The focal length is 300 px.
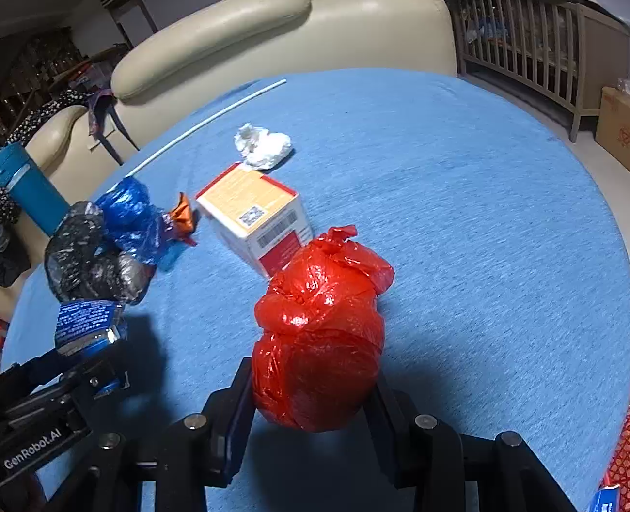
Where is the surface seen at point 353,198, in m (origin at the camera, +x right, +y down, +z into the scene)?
(0.031, -0.046, 0.238)

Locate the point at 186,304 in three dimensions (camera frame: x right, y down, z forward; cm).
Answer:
(-9.8, 3.6, 21.3)

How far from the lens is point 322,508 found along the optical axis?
101 millimetres

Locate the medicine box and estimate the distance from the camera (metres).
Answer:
[255, 216], 0.182 metres

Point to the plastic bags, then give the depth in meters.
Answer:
[107, 245], 0.233 meters

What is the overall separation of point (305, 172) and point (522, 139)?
233 mm

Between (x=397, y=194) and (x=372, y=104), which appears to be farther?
(x=372, y=104)

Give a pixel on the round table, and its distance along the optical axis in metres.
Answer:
[471, 187], 0.212 metres

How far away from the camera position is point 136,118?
61.9 cm

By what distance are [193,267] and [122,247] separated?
76mm

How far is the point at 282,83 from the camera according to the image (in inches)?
22.47

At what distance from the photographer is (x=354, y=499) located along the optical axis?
10.2 centimetres

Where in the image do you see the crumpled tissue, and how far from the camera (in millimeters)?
(263, 146), 300 millimeters

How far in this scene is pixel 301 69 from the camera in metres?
0.583

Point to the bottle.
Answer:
(30,187)

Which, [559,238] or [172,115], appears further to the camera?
[172,115]

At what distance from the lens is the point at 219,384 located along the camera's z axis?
0.160 metres

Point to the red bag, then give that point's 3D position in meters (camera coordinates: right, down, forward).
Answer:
(318, 337), at (0.001, 0.025, 0.090)

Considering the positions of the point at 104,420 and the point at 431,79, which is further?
the point at 431,79

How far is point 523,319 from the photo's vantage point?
5.20 inches

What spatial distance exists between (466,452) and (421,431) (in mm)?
16

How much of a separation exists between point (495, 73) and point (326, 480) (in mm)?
2564

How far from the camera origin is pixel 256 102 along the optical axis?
523 mm
